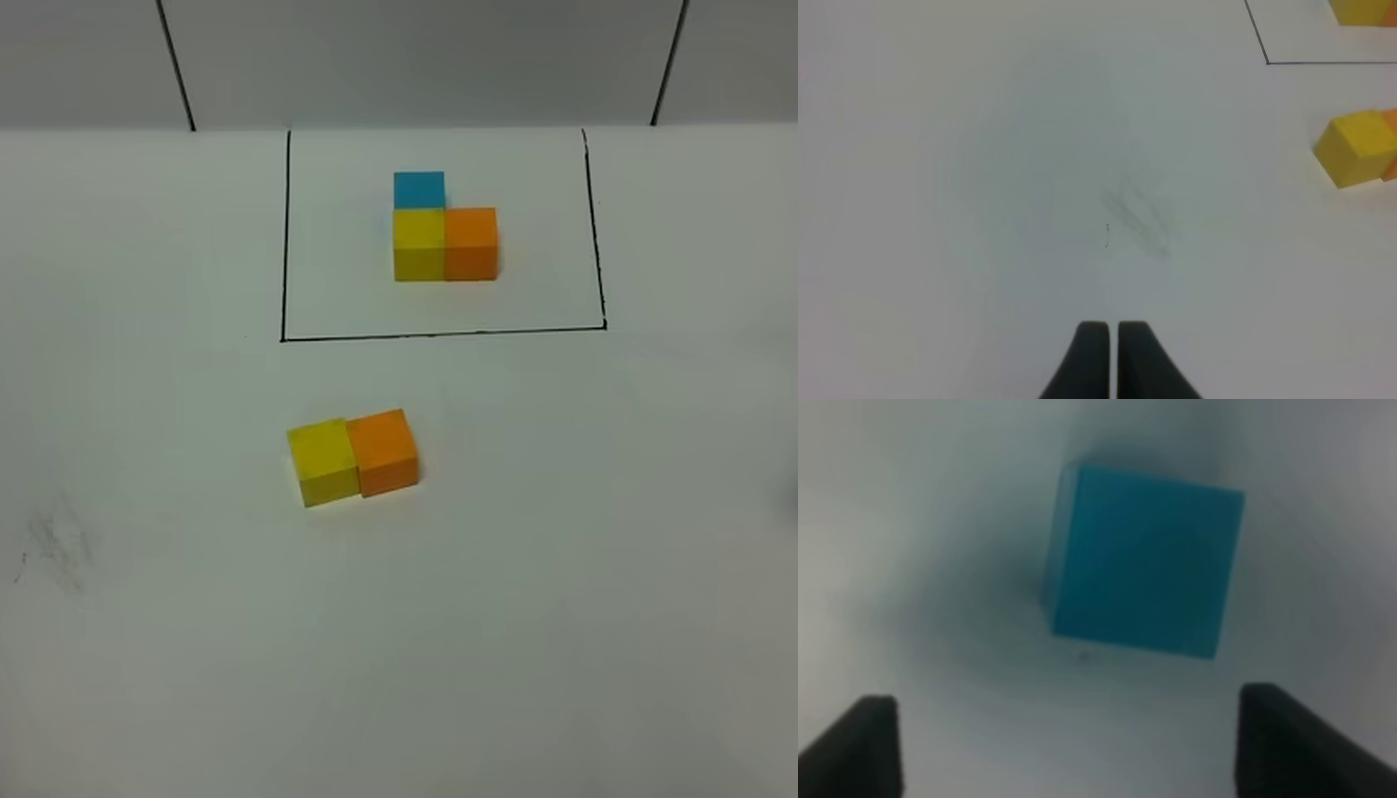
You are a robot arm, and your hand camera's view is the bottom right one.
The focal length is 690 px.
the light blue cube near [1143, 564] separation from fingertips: 5.2 centimeters
